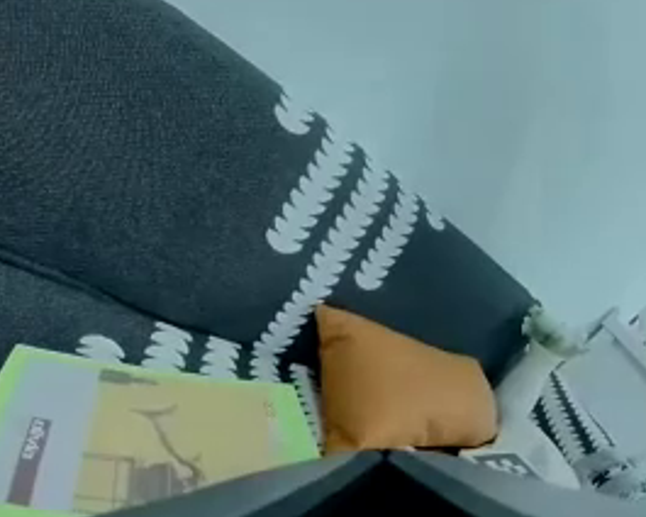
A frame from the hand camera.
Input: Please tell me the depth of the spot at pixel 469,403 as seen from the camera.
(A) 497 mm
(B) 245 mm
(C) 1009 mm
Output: (A)
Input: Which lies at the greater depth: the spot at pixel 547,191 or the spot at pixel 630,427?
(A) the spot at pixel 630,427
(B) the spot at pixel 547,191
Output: (A)
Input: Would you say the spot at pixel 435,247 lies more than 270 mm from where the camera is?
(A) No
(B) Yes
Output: (B)
